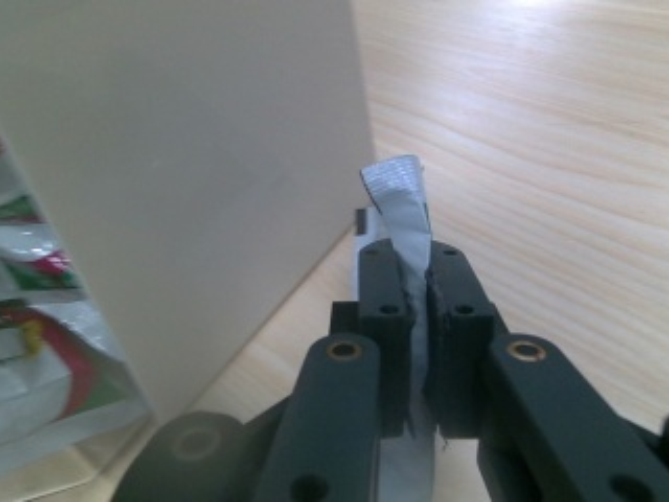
Along the viewing direction, how far away is the sachet at 400,203, in centimetres?
11.7

Say whether pixel 241,369 sits closer to the lens than pixel 237,24 does.
no

Camera-to-pixel 500,367 range, in centimetres?
6.8

distance from pixel 237,24 to pixel 456,375, in centimetres?
9.7

What's the depth of pixel 586,385 in this frame, in centimetres?
6.1

In three-dimensional space, how far apart are pixel 586,385 and the sachet at 400,203, in centimetres?
6.7

For pixel 638,258 and pixel 456,375, how much farther from the camera is the first, in centimetres?
8.0

Camera-to-pixel 191,258 range, in centimetres?
13.4

